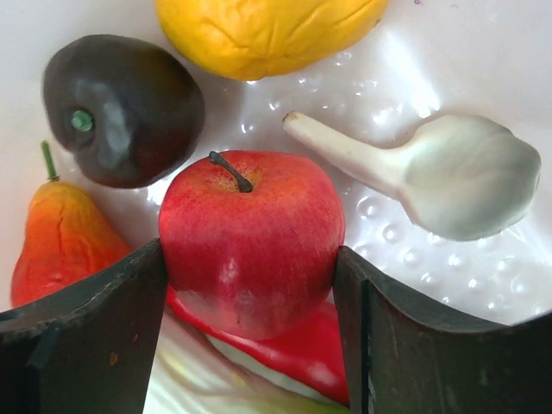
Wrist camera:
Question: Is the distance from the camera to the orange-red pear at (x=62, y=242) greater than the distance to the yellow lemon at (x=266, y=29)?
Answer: yes

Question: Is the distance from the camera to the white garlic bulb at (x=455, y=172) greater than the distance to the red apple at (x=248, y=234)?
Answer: yes

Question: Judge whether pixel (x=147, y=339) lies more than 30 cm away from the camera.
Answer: no

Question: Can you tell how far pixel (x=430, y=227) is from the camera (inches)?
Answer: 6.0

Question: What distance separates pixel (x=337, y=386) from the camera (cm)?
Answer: 16.7

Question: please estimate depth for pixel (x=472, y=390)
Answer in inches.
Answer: 2.1

